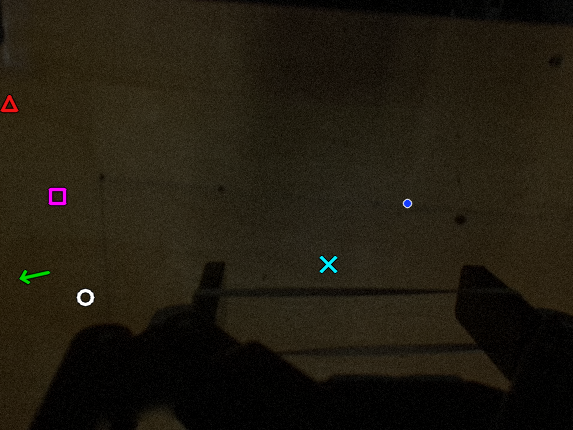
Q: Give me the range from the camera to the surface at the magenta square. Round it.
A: That's 38 centimeters.
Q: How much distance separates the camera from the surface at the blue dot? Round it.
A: 38 centimeters from the camera.
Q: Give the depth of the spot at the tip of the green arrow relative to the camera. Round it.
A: 41 centimeters from the camera.
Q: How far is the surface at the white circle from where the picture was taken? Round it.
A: Somewhere near 42 centimeters.
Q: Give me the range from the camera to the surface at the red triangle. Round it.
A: 36 centimeters, roughly.
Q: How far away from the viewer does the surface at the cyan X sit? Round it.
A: About 40 centimeters from the camera.
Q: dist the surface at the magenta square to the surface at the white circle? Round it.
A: Around 10 centimeters, point to point.
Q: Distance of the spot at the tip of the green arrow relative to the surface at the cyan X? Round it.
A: About 30 centimeters, straight-line.
